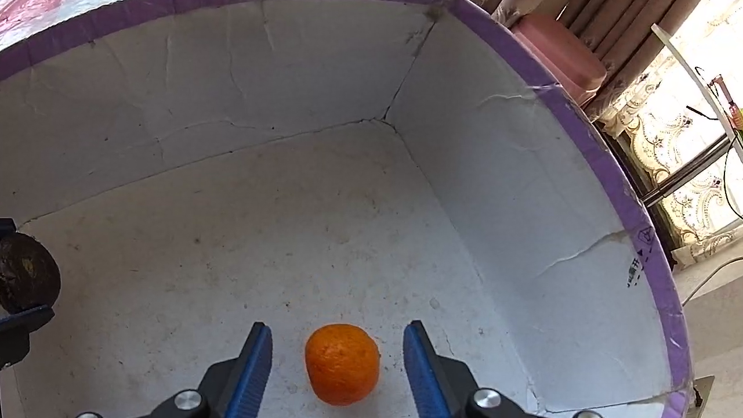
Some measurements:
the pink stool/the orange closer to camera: The orange
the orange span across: 0.031 meters
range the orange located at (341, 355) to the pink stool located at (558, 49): 0.953 meters
